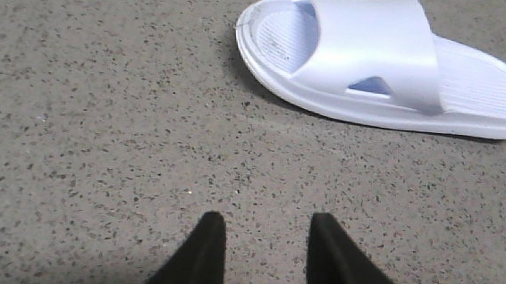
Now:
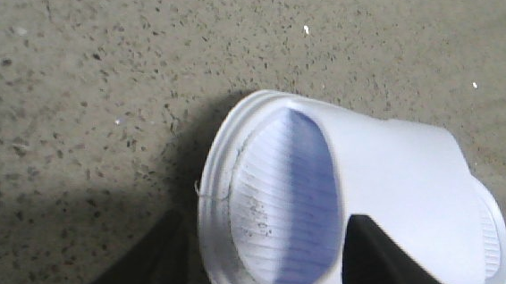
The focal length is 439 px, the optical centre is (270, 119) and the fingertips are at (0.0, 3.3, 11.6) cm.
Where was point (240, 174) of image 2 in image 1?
[262, 26]
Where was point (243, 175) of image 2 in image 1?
[264, 27]
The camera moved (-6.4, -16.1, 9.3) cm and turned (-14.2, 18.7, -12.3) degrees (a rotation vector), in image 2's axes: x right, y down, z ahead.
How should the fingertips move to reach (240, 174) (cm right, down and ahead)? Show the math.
Match in image 1: (262, 26)
Lens distortion: small
Without the rotation = (262, 26) rotated by (14.2, -18.7, 12.3) degrees = (142, -122)
Parallax in y = -122 − 174 = -296 px
Pixels from centre = -122 − 119 = -241 px
Depth = (focal length × move down − pixels from centre × move ahead) / parallax = (439 × (-16.1) − (-241) × 9.3) / (-296) = (-7067.9 − (-2241.3)) / (-296) = -4826.6 / (-296) = 16.3 cm
Right of the camera = (x − centre x) × depth / focal length = (240 − 270) × 16.3 / 439 = -1.1 cm
Down from the camera = (y − centre y) × depth / focal length = (174 − 119) × 16.3 / 439 = 2.0 cm
Offset = (right, down, depth) − fingertips = (-1.1, 2.0, 16.3) − (0.0, 3.3, 11.6) = (-1.1, -1.3, 4.7) cm
Is that point where the fingertips would close? no
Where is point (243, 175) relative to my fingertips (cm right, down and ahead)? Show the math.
Match in image 1: (264, 27)
Lens distortion: small
Without the rotation = (264, 27) rotated by (14.2, -18.7, 12.3) degrees = (144, -120)
Parallax in y = -120 − 175 = -295 px
Pixels from centre = -120 − 119 = -239 px
Depth = (focal length × move down − pixels from centre × move ahead) / parallax = (439 × (-16.1) − (-239) × 9.3) / (-295) = (-7067.9 − (-2222.7)) / (-295) = -4845.2 / (-295) = 16.4 cm
Right of the camera = (x − centre x) × depth / focal length = (243 − 270) × 16.4 / 439 = -1.0 cm
Down from the camera = (y − centre y) × depth / focal length = (175 − 119) × 16.4 / 439 = 2.1 cm
Offset = (right, down, depth) − fingertips = (-1.0, 2.1, 16.4) − (0.0, 3.3, 11.6) = (-1.0, -1.2, 4.8) cm
Is that point where the fingertips would close? no
